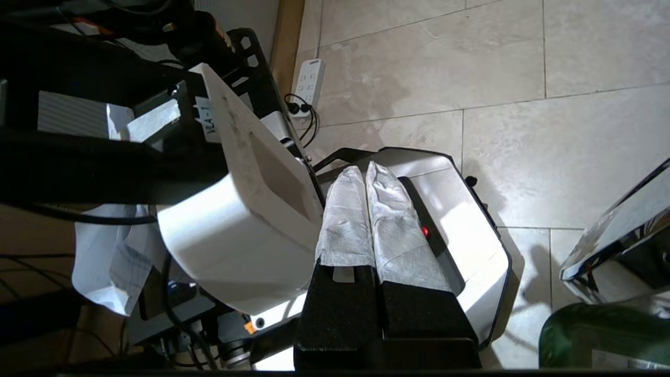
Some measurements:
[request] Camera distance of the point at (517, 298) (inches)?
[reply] Approx. 31.1 in.
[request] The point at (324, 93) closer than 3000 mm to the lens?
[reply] Yes.
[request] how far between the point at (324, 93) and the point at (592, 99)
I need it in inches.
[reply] Approx. 31.9 in.
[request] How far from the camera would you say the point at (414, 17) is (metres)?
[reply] Approx. 1.133 m.
